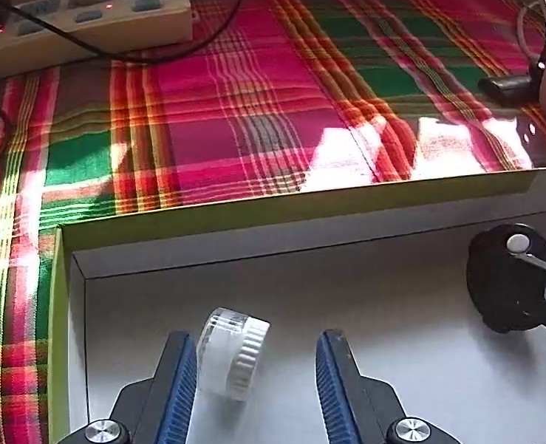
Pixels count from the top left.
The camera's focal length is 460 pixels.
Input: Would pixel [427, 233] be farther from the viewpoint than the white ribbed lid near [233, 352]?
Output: Yep.
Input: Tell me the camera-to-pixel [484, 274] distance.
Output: 6.6 in.
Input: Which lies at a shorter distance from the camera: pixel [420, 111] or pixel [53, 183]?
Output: Pixel [53, 183].
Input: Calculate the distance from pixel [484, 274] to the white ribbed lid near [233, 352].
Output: 4.1 in.
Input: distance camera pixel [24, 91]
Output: 10.0 in.
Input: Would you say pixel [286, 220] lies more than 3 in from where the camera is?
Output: Yep.
